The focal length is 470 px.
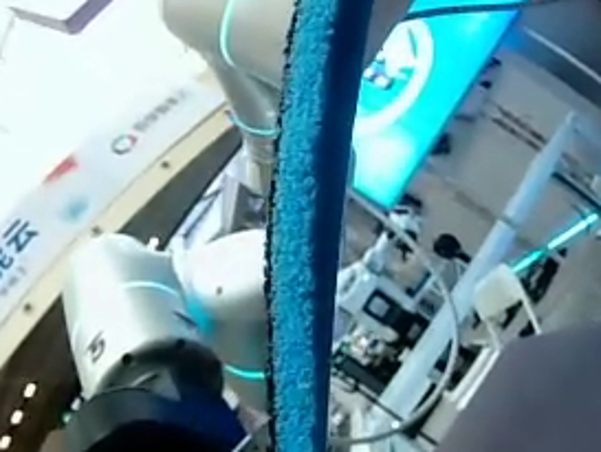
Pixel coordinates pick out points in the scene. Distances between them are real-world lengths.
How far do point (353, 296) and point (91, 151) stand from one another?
5900 millimetres

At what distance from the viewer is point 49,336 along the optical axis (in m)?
6.32

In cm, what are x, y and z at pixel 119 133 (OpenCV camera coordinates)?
(-286.8, -162.5, 711.3)

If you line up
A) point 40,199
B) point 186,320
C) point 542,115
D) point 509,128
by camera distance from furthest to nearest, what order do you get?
point 40,199 → point 509,128 → point 542,115 → point 186,320

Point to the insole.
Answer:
[313,318]

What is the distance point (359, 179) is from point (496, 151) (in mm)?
2721

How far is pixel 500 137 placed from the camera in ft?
11.71

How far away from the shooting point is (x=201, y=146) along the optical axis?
6.97 m

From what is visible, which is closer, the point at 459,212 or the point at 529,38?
the point at 529,38

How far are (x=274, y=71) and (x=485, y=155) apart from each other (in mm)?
3937

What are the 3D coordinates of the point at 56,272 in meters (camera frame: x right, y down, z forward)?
(-3.864, 0.536, 6.680)

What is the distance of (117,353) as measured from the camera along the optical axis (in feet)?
0.85

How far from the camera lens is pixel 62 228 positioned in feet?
22.62

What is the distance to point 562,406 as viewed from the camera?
47.4 centimetres

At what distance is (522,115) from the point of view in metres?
3.17

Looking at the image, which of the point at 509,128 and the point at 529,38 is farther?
the point at 509,128

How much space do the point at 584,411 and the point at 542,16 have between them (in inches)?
58.51

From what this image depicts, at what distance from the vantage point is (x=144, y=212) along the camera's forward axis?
6.83 m
